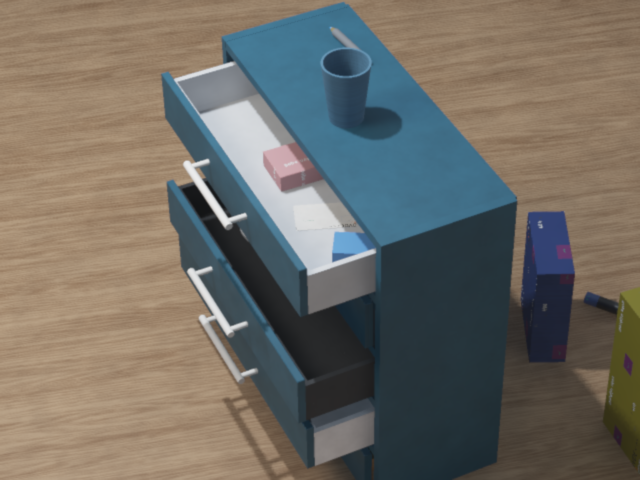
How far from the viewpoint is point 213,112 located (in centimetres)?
271.2

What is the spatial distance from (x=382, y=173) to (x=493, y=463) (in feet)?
1.85

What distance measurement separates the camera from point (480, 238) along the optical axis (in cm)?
240.7

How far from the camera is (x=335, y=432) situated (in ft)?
8.42

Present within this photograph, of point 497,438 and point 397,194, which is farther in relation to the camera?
point 497,438

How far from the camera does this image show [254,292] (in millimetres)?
2714

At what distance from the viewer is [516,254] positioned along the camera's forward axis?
10.183 ft

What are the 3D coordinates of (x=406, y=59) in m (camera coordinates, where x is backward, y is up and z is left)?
(-3.538, 0.360, -0.172)

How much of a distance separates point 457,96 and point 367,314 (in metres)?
1.10

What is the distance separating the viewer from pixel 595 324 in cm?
297.2

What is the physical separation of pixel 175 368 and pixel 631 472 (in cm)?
75.3

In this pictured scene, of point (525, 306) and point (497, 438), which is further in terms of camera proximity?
point (525, 306)

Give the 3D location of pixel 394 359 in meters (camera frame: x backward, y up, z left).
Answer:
(-2.484, -0.167, -0.104)

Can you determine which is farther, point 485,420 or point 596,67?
point 596,67

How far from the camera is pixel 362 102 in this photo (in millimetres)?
2493

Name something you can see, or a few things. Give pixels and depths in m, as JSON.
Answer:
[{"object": "card", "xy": [322, 216], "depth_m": 2.527}, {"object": "box", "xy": [547, 286], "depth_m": 2.792}]

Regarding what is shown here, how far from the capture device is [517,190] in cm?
323.3

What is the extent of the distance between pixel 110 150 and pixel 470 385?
1.03 metres
